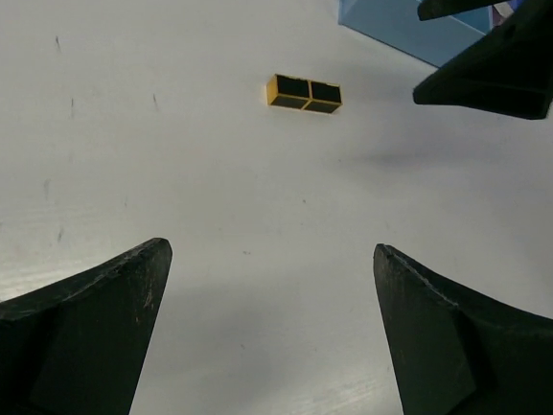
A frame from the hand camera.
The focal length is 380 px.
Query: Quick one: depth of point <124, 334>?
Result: Close to 0.11 m.
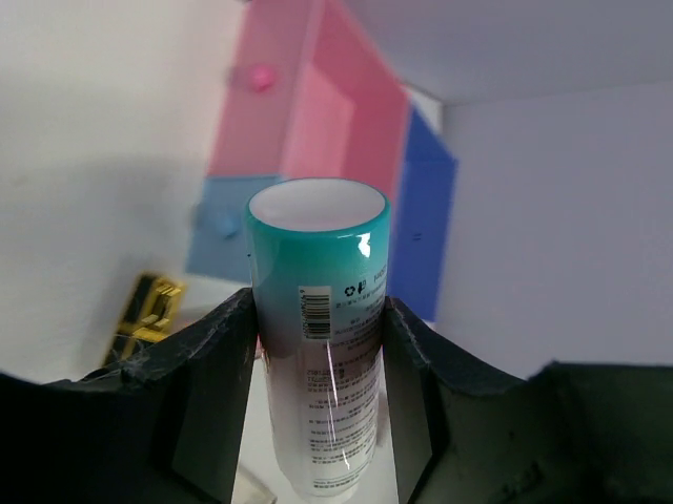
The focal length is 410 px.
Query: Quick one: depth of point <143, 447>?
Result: Close to 0.06 m.
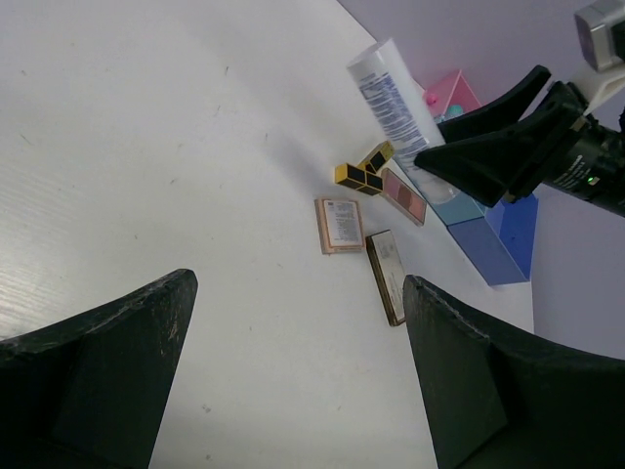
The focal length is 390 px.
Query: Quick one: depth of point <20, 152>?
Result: Close to 0.29 m.
